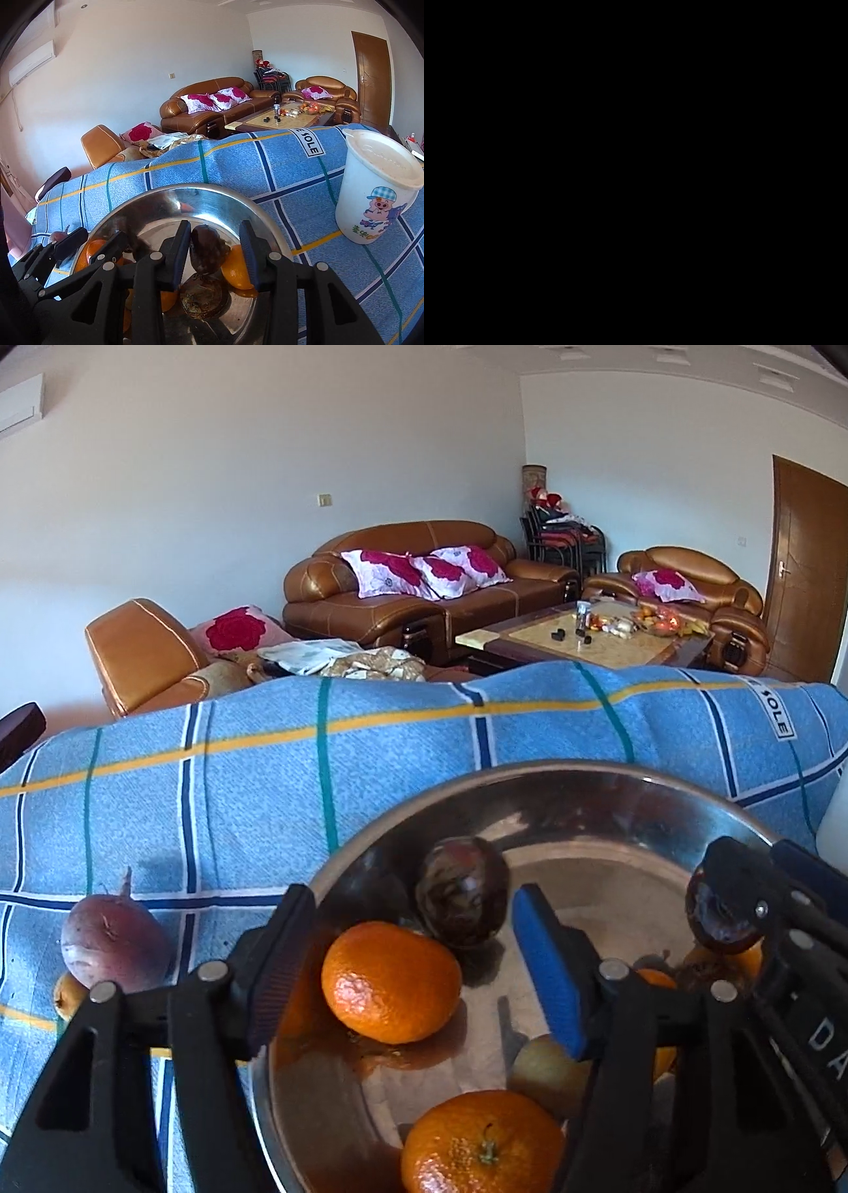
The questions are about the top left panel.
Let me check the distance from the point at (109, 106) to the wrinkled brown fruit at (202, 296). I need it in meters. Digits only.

2.513

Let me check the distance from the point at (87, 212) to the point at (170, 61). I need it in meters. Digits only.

2.830

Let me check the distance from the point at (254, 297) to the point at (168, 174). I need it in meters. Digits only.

0.176

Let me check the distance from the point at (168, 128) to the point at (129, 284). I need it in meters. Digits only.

2.353

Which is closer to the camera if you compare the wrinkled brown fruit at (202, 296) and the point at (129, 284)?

point at (129, 284)

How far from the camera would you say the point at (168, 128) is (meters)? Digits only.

2.181

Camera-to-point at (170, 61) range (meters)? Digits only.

2.086

